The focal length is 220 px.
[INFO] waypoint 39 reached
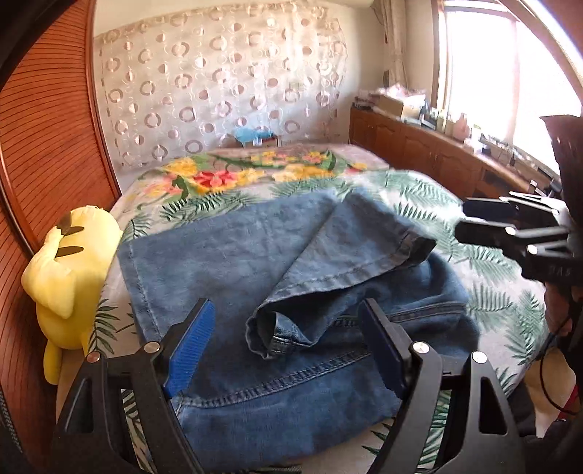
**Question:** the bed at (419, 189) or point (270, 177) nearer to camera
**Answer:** Going with the bed at (419, 189).

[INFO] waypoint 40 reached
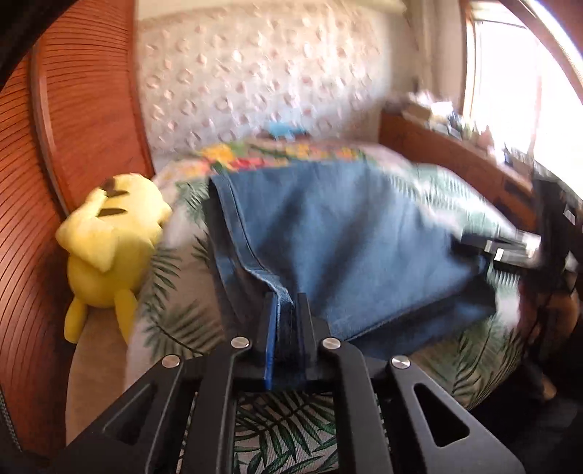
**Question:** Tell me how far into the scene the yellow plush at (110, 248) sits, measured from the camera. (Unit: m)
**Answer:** Looks like 0.348 meters.

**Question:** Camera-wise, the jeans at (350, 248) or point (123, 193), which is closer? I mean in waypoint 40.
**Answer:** the jeans at (350, 248)

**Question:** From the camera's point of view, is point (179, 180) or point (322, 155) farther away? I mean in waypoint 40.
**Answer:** Point (322, 155) is further away.

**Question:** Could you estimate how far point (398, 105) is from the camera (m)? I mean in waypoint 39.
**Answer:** Its depth is about 1.403 meters.

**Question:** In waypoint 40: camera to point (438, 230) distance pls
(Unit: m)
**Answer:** Maybe 0.215 meters.

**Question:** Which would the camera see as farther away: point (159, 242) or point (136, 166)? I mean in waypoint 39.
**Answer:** Probably point (136, 166).

